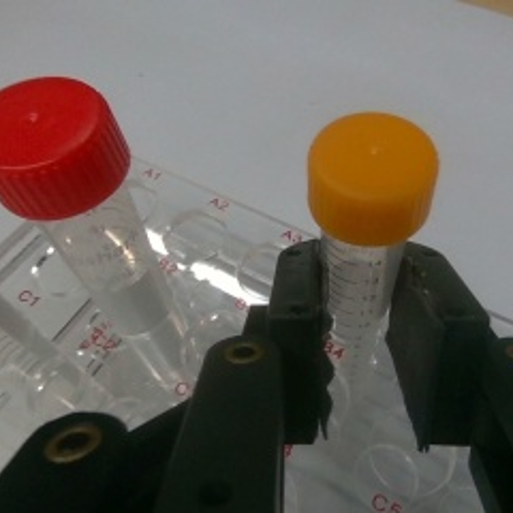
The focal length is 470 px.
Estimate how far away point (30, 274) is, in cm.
19.9
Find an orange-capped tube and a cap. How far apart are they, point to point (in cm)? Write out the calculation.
Orange-capped tube: pixel (372, 154), depth ≈ 5.9 cm
Cap: pixel (45, 150), depth ≈ 6.4 cm
Difference in the image plane ≈ 4.4 cm
Depth difference = 6.4 - 5.9 = 0.5 cm
Straight-line distance = sqrt(difference in the image plane^2 + depth difference^2) = sqrt(4.4^2 + 0.5^2) = 4.4 cm
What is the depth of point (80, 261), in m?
0.084
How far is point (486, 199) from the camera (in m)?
0.225
